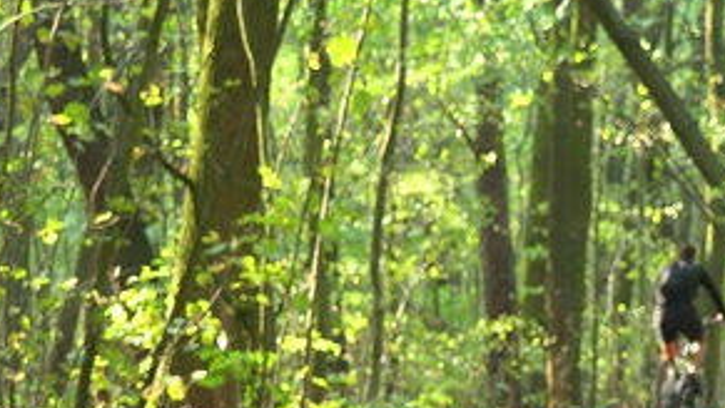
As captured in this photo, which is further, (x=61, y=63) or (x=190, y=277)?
(x=61, y=63)

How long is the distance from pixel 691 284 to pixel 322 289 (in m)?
3.83

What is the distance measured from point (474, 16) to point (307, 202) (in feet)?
26.0

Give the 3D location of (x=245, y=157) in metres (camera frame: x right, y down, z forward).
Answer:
(-0.83, -0.33, 13.61)

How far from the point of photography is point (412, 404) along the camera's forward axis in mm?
17029

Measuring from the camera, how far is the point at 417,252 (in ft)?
97.5

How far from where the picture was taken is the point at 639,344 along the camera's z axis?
32.8m

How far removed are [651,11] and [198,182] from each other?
48.0ft

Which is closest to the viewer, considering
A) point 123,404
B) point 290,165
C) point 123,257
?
point 123,404

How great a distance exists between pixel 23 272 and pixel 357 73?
10.6 ft

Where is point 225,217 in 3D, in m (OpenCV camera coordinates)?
(-0.96, 0.10, 13.50)

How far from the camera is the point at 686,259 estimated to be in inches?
765

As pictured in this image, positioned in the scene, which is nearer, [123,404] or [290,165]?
[123,404]

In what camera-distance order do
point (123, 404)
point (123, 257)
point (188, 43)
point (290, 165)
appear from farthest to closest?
point (290, 165)
point (188, 43)
point (123, 257)
point (123, 404)

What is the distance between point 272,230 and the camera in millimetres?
14025

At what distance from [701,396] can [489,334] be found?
5.05 m

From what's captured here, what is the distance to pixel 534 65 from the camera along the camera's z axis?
2478 centimetres

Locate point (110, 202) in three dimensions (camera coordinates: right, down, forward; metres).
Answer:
(-1.53, -0.01, 11.72)

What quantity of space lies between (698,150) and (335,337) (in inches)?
229

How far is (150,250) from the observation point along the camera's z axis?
57.5ft

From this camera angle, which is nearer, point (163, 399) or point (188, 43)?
point (163, 399)

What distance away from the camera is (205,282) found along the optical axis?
1247 centimetres

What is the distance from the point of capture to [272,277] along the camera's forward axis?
1213cm
